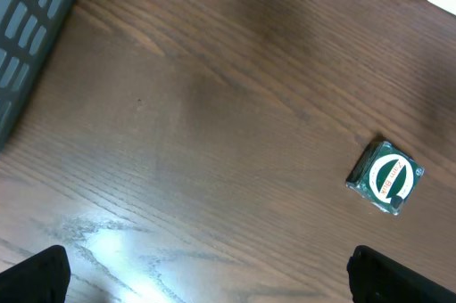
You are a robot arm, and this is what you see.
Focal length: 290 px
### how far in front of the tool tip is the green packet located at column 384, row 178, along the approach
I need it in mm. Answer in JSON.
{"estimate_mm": 214}

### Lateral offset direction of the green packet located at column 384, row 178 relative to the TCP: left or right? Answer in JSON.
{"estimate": "right"}

